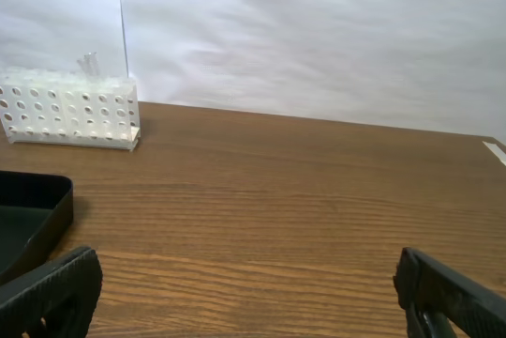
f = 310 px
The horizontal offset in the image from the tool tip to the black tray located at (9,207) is 26.6 cm left.
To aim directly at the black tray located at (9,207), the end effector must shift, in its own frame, down.
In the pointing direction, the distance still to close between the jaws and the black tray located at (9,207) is 20.0 cm.
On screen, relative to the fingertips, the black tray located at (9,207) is higher.
